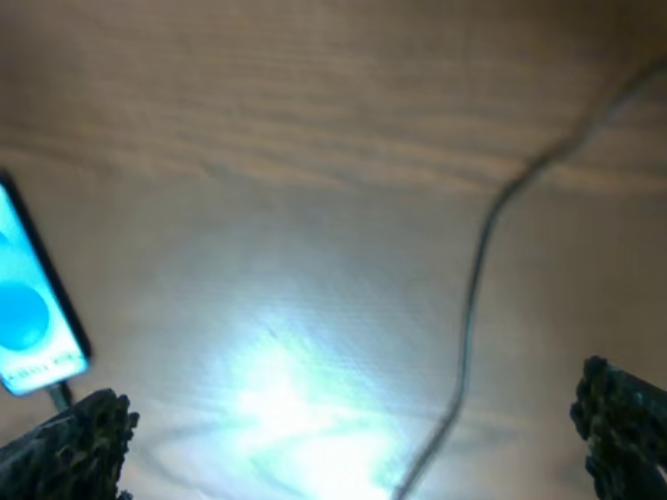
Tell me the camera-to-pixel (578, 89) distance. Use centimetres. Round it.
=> Roughly 30 centimetres.
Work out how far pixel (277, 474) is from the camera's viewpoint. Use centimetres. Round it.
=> Roughly 36 centimetres.
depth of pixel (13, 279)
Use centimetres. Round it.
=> Roughly 33 centimetres.
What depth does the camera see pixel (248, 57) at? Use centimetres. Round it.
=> Roughly 31 centimetres.
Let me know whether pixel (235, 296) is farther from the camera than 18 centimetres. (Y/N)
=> Y.
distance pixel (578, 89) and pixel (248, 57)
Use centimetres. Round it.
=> Roughly 23 centimetres.
